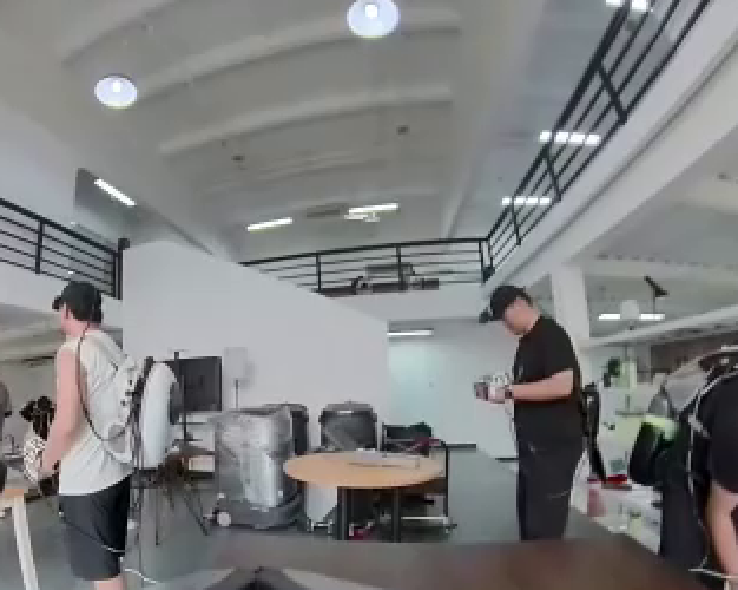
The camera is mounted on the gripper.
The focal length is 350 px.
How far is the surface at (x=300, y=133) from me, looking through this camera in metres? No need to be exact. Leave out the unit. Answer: 6.4
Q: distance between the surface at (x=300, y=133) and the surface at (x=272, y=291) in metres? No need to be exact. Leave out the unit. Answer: 3.4
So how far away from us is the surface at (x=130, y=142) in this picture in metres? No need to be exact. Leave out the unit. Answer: 5.4
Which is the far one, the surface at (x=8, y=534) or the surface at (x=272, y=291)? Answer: surface at (x=272, y=291)
